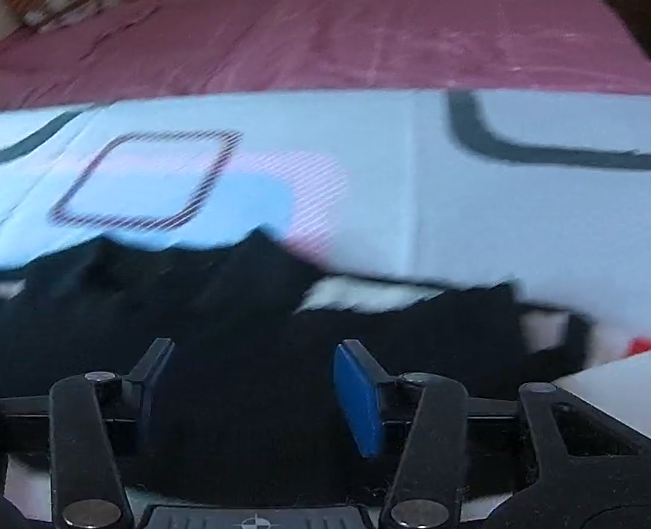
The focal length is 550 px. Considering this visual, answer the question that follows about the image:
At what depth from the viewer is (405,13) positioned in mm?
1254

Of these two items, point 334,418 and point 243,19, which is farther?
point 243,19

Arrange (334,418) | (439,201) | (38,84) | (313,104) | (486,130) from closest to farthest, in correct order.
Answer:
(334,418) < (439,201) < (486,130) < (313,104) < (38,84)

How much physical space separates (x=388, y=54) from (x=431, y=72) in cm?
12.9

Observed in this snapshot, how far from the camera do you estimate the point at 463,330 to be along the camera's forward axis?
21.5cm

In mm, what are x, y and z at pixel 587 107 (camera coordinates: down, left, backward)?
(-110, -197, -369)

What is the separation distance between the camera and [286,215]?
30.3 cm

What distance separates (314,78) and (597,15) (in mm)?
776

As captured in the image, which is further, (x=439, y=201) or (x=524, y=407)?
(x=439, y=201)

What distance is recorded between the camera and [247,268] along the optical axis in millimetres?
257

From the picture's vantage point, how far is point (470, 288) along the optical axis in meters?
0.231

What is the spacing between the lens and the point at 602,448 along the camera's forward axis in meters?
0.076

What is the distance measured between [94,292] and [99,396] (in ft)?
0.618

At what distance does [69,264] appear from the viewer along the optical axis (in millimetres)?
275

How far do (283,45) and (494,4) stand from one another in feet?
1.880

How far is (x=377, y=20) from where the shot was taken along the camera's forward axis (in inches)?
48.40

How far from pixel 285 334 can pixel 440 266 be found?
0.081 m

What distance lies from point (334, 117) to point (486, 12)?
1.051m

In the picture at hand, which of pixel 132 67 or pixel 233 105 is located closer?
pixel 233 105

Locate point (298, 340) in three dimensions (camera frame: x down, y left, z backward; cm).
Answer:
(3.1, 1.1, -22.7)

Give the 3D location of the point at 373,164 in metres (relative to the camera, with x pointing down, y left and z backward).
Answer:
(-0.059, -0.029, -0.331)

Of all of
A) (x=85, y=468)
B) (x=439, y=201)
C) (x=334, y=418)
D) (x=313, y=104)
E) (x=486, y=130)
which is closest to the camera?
(x=85, y=468)

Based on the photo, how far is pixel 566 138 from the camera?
0.336m
